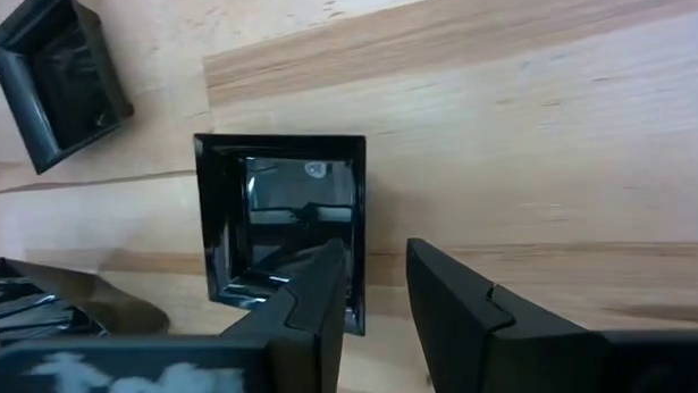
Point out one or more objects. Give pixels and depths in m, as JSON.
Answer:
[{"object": "square plate", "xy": [280, 222], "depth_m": 0.131}]

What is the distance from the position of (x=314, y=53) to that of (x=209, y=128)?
5.3 cm

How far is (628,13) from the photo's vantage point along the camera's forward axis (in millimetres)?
87

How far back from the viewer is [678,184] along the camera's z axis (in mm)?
91

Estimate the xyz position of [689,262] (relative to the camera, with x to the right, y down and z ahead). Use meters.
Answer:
(0.087, 0.017, 0.093)

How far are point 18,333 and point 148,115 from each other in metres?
0.112

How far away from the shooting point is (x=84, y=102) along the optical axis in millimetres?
154

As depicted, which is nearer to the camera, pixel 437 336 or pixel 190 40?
pixel 437 336

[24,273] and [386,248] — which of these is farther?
[24,273]

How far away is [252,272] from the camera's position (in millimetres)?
140

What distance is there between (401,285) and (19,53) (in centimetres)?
19.0

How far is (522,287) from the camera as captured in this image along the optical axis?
110 millimetres

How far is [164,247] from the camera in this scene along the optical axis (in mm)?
167

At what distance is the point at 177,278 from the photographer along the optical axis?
0.168m

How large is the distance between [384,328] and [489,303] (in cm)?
7.0

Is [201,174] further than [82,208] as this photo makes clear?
No

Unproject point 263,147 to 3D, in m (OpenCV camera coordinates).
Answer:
(-0.027, -0.016, 0.116)

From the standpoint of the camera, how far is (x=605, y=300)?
0.335 ft
